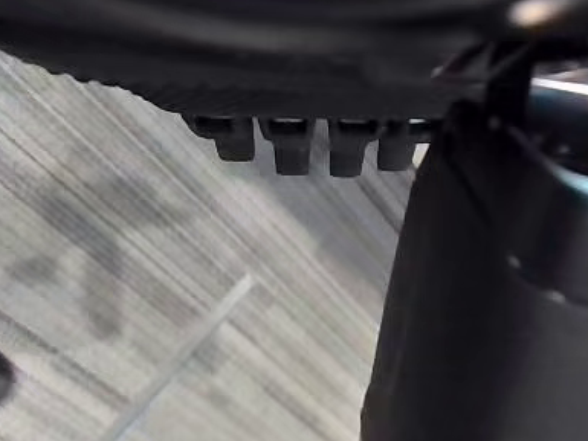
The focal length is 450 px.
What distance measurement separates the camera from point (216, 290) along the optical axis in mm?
699

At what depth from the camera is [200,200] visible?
65.7 cm

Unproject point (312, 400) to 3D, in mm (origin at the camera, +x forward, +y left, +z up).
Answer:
(825, -35, -320)

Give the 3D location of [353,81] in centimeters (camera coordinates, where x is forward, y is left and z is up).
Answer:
(6.6, -0.9, 2.0)

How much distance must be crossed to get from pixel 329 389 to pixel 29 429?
0.456m

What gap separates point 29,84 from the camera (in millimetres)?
541

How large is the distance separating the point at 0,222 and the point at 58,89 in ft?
0.560

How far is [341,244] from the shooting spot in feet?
2.524

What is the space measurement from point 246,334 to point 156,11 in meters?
0.716

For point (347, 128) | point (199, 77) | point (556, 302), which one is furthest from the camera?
point (347, 128)

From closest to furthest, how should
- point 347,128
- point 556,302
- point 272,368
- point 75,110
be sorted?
1. point 556,302
2. point 347,128
3. point 75,110
4. point 272,368

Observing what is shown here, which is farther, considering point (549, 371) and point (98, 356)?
point (98, 356)

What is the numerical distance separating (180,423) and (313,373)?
22.8cm

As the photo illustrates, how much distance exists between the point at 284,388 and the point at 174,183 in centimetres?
40.0

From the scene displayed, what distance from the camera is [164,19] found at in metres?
0.057

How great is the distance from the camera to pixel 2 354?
0.593 meters

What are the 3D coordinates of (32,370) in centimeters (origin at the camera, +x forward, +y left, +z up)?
(61.7, 33.1, -19.0)

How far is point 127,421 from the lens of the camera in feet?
2.265

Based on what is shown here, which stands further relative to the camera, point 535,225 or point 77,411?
point 77,411

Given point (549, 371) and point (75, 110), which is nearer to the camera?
point (549, 371)

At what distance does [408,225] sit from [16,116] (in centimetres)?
59.2

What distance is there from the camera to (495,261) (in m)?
0.051

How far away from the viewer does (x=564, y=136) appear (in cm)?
5.3
